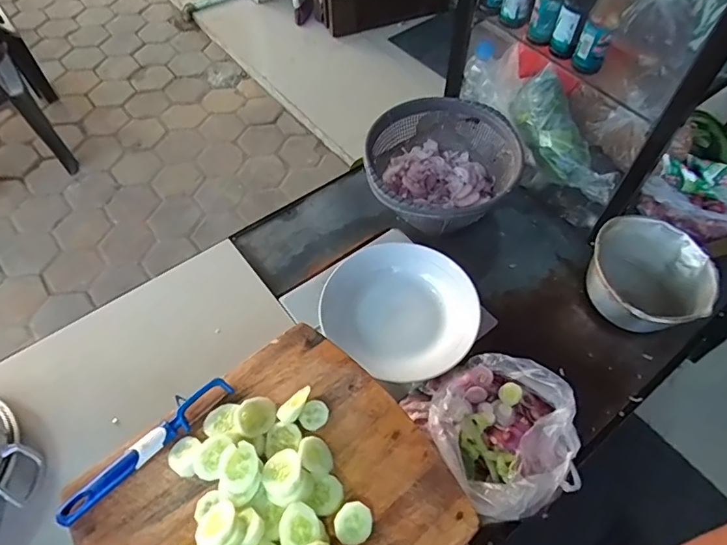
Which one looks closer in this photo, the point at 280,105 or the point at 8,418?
the point at 8,418

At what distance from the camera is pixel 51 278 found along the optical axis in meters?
1.92

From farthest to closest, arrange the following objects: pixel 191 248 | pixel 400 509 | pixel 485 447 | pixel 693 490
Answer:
pixel 191 248
pixel 693 490
pixel 485 447
pixel 400 509

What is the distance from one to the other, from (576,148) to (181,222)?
5.483 ft

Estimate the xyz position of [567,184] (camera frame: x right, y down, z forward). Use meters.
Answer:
(0.337, -0.146, 0.807)

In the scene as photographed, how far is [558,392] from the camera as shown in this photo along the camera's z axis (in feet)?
1.93

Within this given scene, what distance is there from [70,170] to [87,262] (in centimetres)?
55.0

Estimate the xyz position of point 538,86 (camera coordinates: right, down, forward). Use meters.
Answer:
(0.286, -0.305, 0.800)

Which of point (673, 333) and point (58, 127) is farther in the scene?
point (58, 127)

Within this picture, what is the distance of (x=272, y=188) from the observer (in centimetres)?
214.2

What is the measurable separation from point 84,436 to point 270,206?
4.998 feet

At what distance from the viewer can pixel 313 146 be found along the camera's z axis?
7.413 ft

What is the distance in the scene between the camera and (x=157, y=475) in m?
0.48

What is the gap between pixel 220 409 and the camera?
51.1cm

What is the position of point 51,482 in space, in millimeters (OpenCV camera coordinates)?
(-380, 256, 616)

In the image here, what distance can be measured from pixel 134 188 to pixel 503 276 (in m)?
1.87

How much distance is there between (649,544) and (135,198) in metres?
2.18

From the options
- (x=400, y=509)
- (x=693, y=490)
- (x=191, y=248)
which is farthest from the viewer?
(x=191, y=248)

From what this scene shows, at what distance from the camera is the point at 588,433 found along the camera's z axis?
25.58 inches

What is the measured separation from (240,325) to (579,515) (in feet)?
3.73

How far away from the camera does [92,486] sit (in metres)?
0.46

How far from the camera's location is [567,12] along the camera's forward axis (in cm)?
64.2

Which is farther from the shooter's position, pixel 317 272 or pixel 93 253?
pixel 93 253
